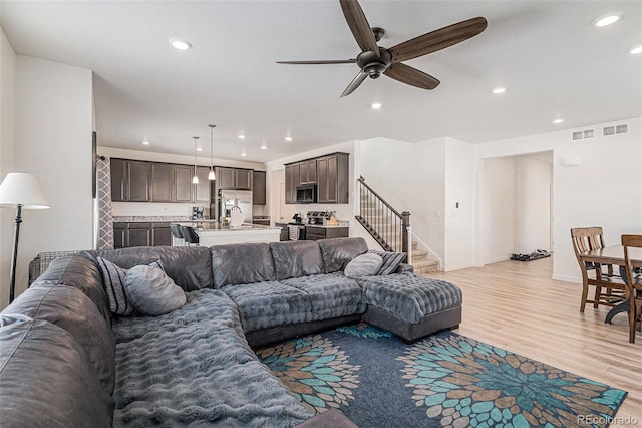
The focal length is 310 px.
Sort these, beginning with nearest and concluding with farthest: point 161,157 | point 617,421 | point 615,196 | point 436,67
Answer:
point 617,421, point 436,67, point 615,196, point 161,157

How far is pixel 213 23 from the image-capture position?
243 centimetres

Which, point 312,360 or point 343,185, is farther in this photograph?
point 343,185

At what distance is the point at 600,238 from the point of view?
4.45 metres

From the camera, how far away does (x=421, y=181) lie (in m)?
6.89

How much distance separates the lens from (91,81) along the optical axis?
11.2 feet

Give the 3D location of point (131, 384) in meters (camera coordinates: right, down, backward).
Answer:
(-0.85, 0.77, -1.40)

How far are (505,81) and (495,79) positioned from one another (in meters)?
0.15

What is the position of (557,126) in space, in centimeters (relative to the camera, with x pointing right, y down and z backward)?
(405, -150, -532)

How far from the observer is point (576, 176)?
5.41 metres

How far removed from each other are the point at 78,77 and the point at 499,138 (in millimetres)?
6907

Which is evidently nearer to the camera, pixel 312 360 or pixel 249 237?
pixel 312 360

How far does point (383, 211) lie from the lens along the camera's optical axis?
24.5ft

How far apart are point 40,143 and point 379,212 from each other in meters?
5.96

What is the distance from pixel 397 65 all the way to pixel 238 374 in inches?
94.6

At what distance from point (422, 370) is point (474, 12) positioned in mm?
2725

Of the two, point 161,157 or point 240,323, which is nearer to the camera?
point 240,323

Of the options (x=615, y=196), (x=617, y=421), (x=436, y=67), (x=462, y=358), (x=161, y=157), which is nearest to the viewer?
(x=617, y=421)

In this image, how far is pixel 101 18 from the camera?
238 cm

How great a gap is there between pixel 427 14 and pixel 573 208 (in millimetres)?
5001

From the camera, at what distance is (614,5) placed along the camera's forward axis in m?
2.19

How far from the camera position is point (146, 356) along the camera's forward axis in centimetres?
169

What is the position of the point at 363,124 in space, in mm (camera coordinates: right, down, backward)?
(735, -1548, -5352)
